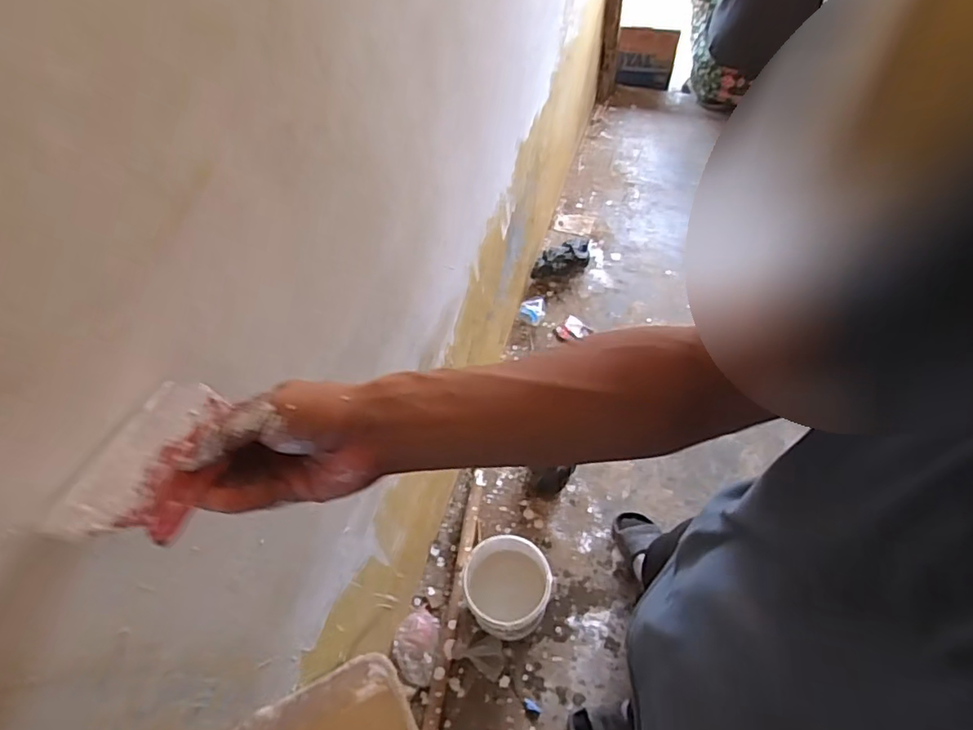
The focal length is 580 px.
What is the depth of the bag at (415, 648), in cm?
128.9
